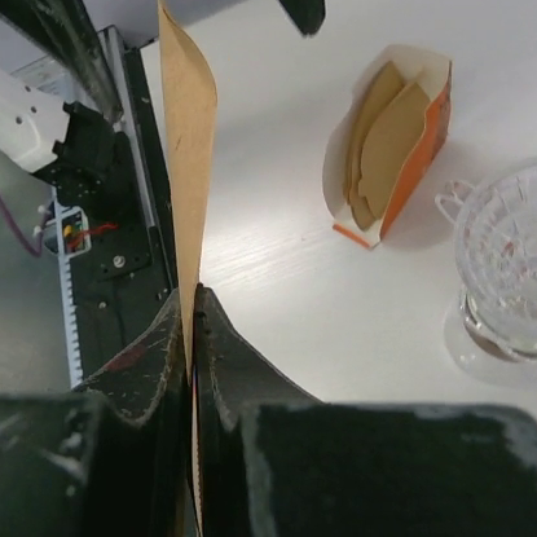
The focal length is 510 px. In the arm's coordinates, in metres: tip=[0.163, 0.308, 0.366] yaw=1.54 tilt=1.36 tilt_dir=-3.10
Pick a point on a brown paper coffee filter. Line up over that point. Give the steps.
Brown paper coffee filter: pixel (395, 132)
Spot straight below the gripper: (317, 427)
Gap right in the image ≈ 0.101 m
Gap up in the image ≈ 0.237 m
Image right, in the arm's axes = (cos(yaw), sin(yaw)) = (cos(1.54), sin(1.54)) = (0.031, 1.000)
Image up, in the arm's axes = (-sin(yaw), cos(yaw)) = (-1.000, 0.031)
Move = gap right * image right + gap up * image up = 0.101 * (0.031, 1.000) + 0.237 * (-1.000, 0.031) = (-0.234, 0.108) m
Target = tip + move = (0.163, 0.308) + (-0.234, 0.108) = (-0.071, 0.416) m
Distance to move = sqrt((-0.234)^2 + 0.108^2) = 0.258 m
Already lined up (within 0.02 m)? 0.258 >= 0.02, so no
